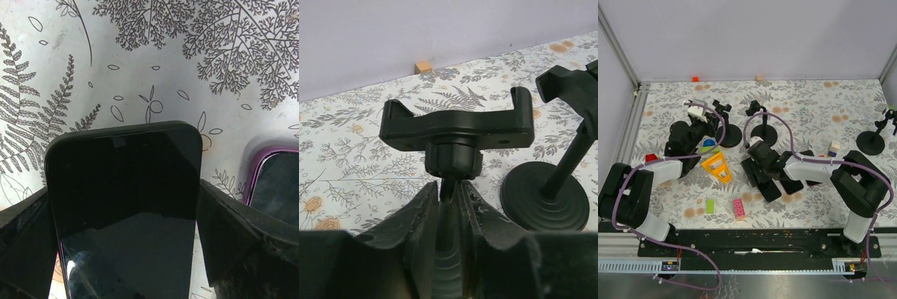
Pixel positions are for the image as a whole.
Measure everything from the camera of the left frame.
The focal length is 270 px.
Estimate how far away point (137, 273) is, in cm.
14.3
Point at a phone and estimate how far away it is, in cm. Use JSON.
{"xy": [123, 162], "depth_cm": 12.0}
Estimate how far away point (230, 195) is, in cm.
15.3
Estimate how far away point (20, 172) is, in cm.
15.7
